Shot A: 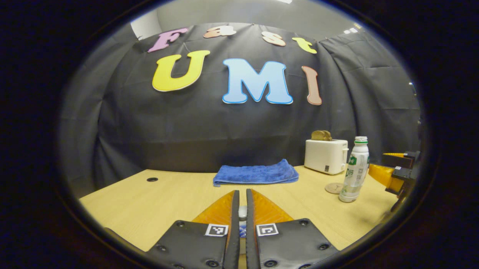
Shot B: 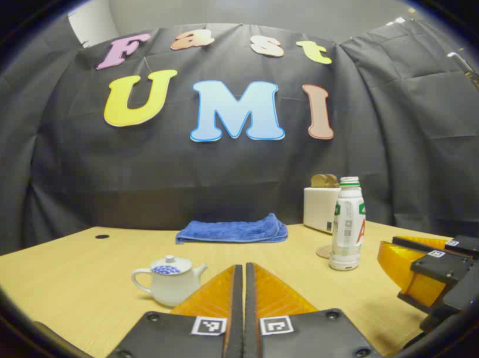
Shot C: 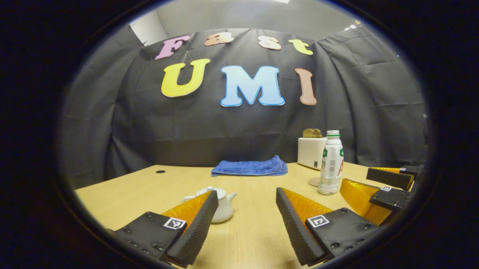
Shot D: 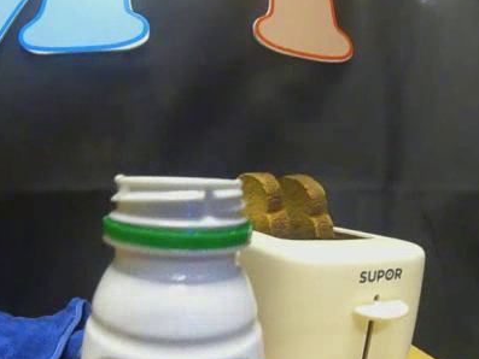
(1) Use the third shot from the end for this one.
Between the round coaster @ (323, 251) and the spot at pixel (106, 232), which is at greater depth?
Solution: The spot at pixel (106, 232).
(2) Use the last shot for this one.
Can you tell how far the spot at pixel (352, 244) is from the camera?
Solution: About 24.3 centimeters.
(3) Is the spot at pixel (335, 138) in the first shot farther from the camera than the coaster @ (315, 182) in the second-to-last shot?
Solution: Yes.
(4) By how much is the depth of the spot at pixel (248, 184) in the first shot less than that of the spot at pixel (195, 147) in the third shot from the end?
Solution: 24.7 centimeters.
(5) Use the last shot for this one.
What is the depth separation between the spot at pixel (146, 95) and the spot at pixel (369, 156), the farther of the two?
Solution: About 9.1 centimeters.
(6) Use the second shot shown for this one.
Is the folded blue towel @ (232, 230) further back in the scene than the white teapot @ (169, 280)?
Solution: Yes.
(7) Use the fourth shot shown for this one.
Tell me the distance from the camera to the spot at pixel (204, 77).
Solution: About 42.5 centimeters.
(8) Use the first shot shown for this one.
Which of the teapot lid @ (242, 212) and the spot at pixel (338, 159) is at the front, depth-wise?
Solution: The teapot lid @ (242, 212).
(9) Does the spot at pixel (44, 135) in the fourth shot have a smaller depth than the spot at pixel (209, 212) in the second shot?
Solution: Yes.
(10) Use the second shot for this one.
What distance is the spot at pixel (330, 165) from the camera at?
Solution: About 77.1 centimeters.
